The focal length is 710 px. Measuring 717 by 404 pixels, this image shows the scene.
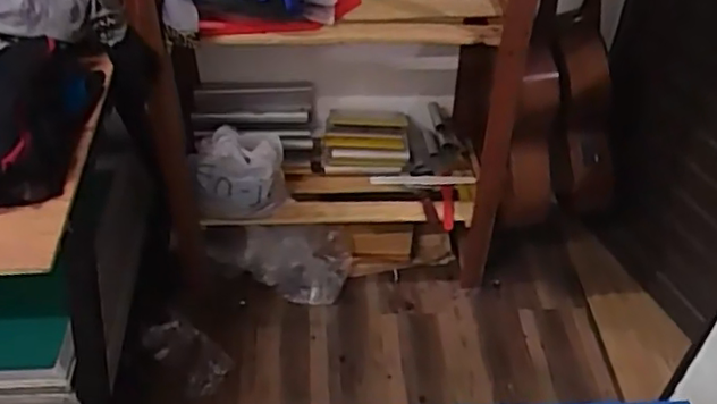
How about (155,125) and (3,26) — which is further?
(155,125)

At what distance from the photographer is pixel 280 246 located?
1.896m

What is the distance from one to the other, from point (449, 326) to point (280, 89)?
30.83 inches

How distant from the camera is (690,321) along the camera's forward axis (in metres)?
1.917

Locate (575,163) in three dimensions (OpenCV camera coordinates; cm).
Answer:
(50.2, -8.8, 164.9)

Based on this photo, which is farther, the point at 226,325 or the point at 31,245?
the point at 226,325

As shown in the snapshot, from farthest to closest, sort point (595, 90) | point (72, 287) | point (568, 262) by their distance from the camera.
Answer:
point (568, 262)
point (595, 90)
point (72, 287)

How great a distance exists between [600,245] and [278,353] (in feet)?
3.267

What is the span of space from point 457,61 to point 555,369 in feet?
2.838

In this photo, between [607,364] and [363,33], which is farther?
[607,364]

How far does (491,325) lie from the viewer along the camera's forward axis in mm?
1938

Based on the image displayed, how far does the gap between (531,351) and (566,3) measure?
0.878 metres

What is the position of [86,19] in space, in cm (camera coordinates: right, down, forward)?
(-52.9, -35.5, 138.9)

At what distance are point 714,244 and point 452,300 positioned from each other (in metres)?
0.710

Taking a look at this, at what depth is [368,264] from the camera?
207.0 centimetres

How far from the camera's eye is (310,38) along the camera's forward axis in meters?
1.478

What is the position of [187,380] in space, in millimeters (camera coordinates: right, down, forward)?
(-419, 439, 1751)

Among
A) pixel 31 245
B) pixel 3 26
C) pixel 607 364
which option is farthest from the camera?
pixel 607 364

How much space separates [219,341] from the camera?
1.859 meters

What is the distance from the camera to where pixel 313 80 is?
6.299ft

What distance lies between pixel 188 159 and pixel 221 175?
0.111 m

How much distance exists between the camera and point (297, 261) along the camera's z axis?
1.927 meters

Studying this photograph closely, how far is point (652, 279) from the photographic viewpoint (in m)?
1.999
